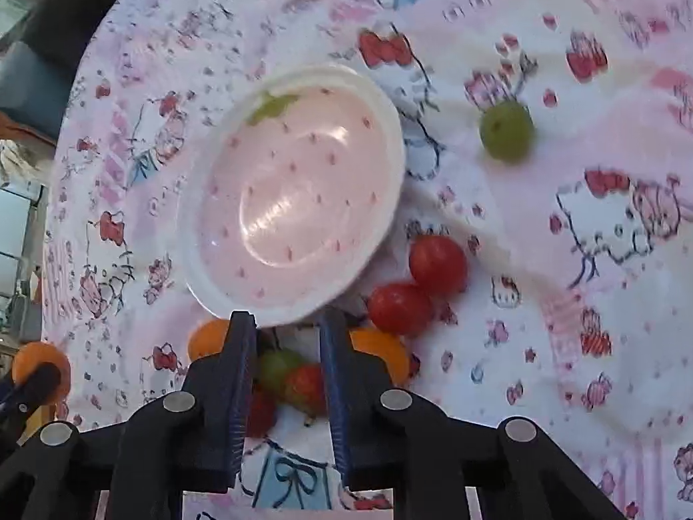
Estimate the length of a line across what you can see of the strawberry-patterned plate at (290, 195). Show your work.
Real span ≈ 19.5 cm
Opposite edges: (212, 313), (369, 78)
Span in pixels = sqrt((369 - 212)^2 + (313 - 78)^2) = 283 px
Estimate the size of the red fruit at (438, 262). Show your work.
Real span ≈ 3.1 cm
Opposite edges: (438, 235), (438, 296)
Span in pixels = 296 - 235 = 61 px
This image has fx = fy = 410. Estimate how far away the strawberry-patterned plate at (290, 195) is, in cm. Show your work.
Distance = focal length * real span / span in pixels = 410 * 19.5 / 283 = 28.3 cm
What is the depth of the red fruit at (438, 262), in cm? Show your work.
Distance = focal length * real span / span in pixels = 410 * 3.1 / 61 = 20.8 cm
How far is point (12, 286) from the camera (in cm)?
215.7
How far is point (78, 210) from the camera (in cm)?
46.1
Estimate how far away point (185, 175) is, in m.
0.376
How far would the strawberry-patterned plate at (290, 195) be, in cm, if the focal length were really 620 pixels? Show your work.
Distance = focal length * real span / span in pixels = 620 * 19.5 / 283 = 42.7 cm
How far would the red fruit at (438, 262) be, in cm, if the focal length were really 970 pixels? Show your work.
Distance = focal length * real span / span in pixels = 970 * 3.1 / 61 = 49.3 cm
